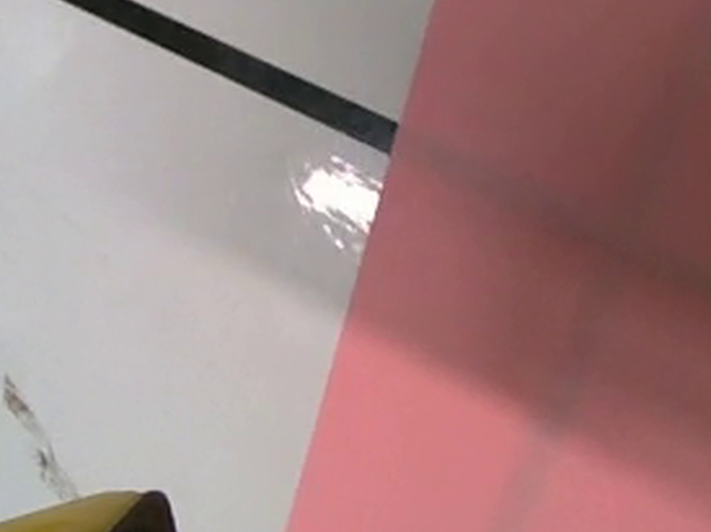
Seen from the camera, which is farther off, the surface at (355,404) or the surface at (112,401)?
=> That would be the surface at (112,401).
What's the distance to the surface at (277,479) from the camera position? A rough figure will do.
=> The depth is 14 centimetres.
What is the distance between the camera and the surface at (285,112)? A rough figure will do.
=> Depth: 12 centimetres.
